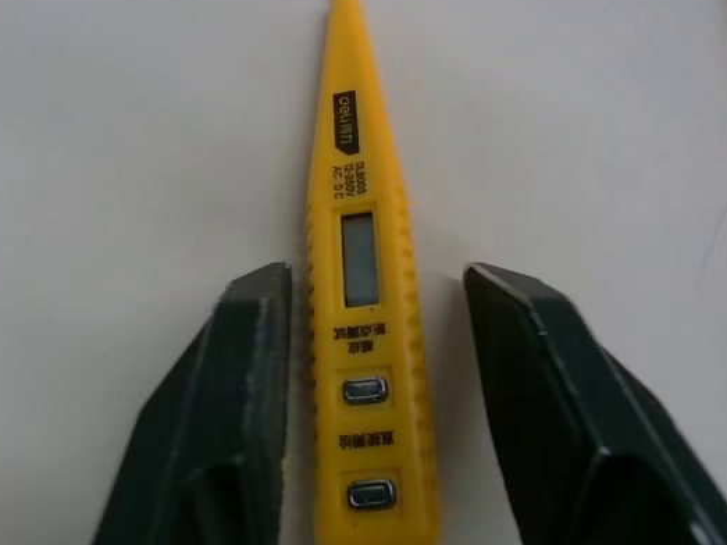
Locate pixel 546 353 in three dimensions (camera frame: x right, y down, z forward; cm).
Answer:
(2.4, 1.1, 7.4)

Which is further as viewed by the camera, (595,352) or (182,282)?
(182,282)

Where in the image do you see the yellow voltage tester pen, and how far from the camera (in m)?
[359,353], 0.089 m

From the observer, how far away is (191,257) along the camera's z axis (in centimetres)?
10.3

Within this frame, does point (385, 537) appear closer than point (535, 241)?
Yes

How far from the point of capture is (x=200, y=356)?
0.07 m

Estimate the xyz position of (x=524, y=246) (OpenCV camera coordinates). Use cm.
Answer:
(3.2, -0.5, 10.8)

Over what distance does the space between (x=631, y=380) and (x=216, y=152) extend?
0.281 ft

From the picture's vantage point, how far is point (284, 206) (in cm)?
10.7

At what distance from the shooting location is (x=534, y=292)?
0.288 feet

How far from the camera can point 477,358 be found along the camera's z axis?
98mm

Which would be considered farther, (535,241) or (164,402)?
(535,241)

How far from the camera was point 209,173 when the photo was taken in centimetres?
11.0

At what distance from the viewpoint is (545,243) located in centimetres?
10.8

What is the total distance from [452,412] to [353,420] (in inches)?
0.79

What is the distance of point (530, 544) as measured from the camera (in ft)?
0.27

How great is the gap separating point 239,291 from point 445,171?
1.95 inches
